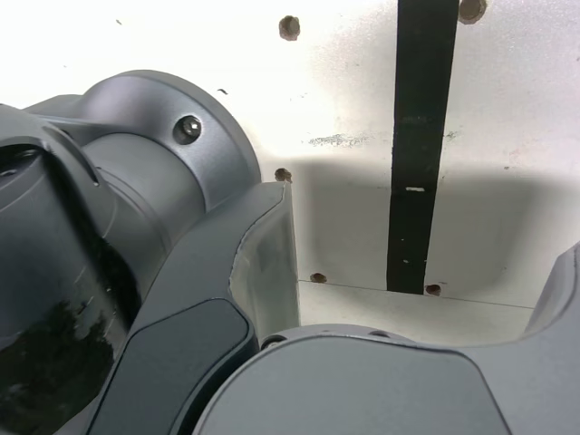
Q: At what distance from the camera does pixel (185, 373) appear?
A. 88 mm
B. 61 mm
C. 43 mm
A: B. 61 mm
Q: what's the real distance pixel (343, 320) to the narrow black strip @ (420, 145)
A. 218 mm
B. 126 mm
C. 377 mm
D. 651 mm
A: B. 126 mm
Q: Can you tell how far pixel (83, 14) is from the camera?
A. 88 mm
B. 156 mm
A: B. 156 mm
